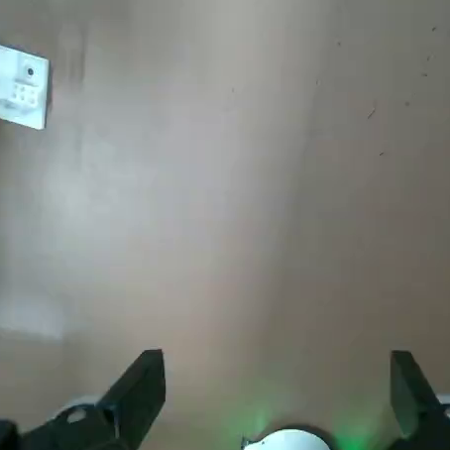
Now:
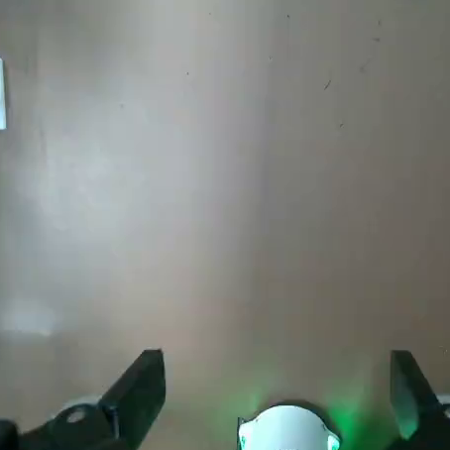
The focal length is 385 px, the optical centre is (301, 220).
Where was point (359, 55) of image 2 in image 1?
[404, 88]
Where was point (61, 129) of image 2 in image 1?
[99, 133]
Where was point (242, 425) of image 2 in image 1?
[246, 447]
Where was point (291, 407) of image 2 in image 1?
[298, 432]
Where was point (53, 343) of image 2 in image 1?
[61, 346]
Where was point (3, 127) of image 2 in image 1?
[41, 127]
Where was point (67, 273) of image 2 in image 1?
[86, 276]
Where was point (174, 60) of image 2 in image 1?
[221, 77]
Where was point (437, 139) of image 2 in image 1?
out of view
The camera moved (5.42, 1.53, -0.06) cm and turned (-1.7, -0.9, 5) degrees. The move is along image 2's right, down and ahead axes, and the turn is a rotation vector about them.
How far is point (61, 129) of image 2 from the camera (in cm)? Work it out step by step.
In image 1: (99, 133)
Lens distortion: small
Without the rotation = (99, 133) rotated by (1.7, 0.9, -5) degrees = (98, 139)
Shift in x = 98 - 61 = 37 px
Pixels from centre = 98 - 301 = -203 px
Depth = (focal length * move right - pixels from centre * move ahead) / shift = (385 * 5.42 - (-203) * (-0.06)) / 37 = (2086.7 - 12.18) / 37 = 2074.52 / 37 = 56.1 cm
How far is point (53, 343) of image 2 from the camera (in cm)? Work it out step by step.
In image 1: (61, 346)
Lens distortion: small
Without the rotation = (61, 346) rotated by (1.7, 0.9, -5) degrees = (83, 352)
Shift in x = 83 - 53 = 30 px
Pixels from centre = 83 - 301 = -218 px
Depth = (focal length * move right - pixels from centre * move ahead) / shift = (385 * 5.42 - (-218) * (-0.06)) / 30 = (2086.7 - 13.08) / 30 = 2073.62 / 30 = 69.1 cm
